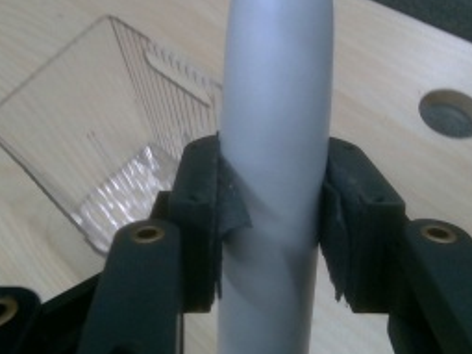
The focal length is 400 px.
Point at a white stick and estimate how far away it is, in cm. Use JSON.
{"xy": [278, 43], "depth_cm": 8.2}
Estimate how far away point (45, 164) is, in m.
0.25
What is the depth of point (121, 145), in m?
0.29
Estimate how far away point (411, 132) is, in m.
0.31
